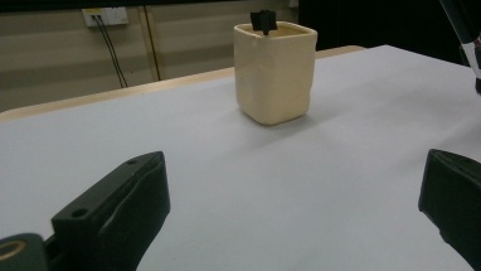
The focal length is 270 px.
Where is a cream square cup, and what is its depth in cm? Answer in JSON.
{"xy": [273, 57], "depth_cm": 29.1}
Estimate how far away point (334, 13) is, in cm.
145.4
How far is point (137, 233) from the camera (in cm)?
7.3
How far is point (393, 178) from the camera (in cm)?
26.9
